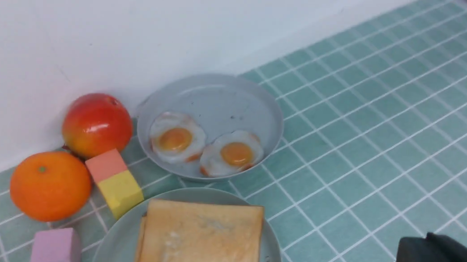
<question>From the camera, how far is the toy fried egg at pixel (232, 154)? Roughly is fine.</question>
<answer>Maybe 51 centimetres.</answer>
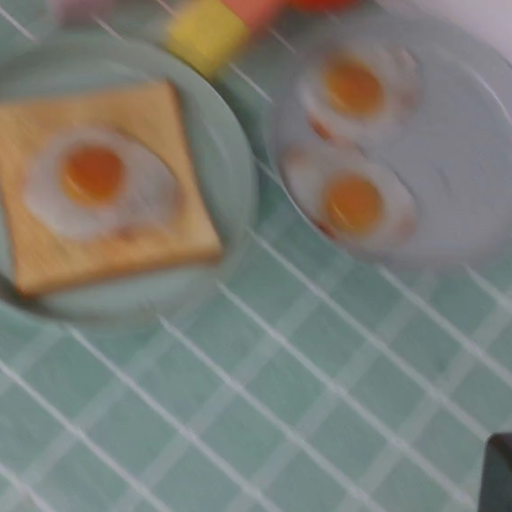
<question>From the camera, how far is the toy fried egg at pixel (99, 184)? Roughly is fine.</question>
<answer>Maybe 46 centimetres.</answer>
